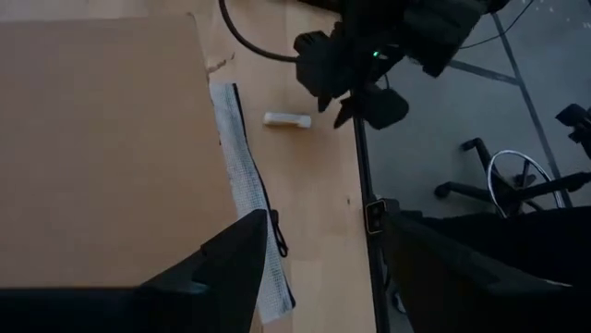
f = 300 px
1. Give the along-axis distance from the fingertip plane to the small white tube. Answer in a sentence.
In the gripper's forward direction, the gap from the tips to the small white tube measures 36.5cm.
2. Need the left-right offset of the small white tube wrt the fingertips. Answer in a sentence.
To be in line with the small white tube, the fingertips should slide 4.6cm left.
